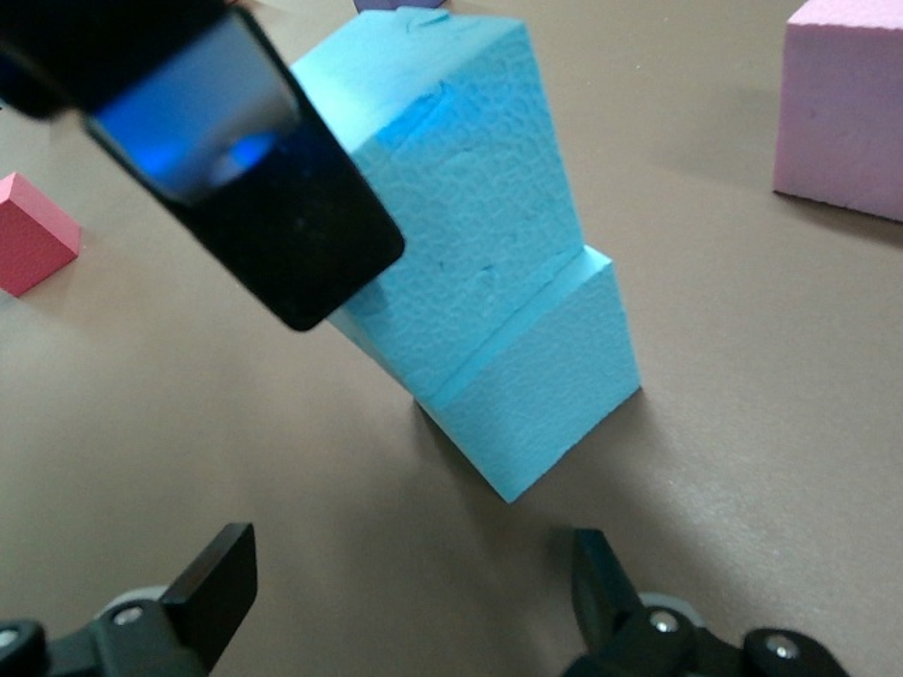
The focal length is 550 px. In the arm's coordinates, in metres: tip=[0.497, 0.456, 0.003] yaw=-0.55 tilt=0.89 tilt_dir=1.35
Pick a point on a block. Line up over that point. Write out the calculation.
Block: at (38, 236)
Spot straight below the gripper: (441, 557)
Gap right in the image: about -0.316 m
Gap up in the image: about 0.272 m
Image right, in the arm's axes = (cos(yaw), sin(yaw)) = (cos(-0.55), sin(-0.55)) = (0.853, -0.523)
Image up, in the arm's axes = (-sin(yaw), cos(yaw)) = (0.523, 0.853)
Move = gap right * image right + gap up * image up = -0.316 * (0.853, -0.523) + 0.272 * (0.523, 0.853) = (-0.127, 0.397) m
Goal = tip + move = (0.497, 0.456) + (-0.127, 0.397) = (0.370, 0.853) m
Length of the move = sqrt((-0.127)^2 + 0.397^2) = 0.417 m
Lined up before moving (within 0.02 m)? 0.417 >= 0.02, so no
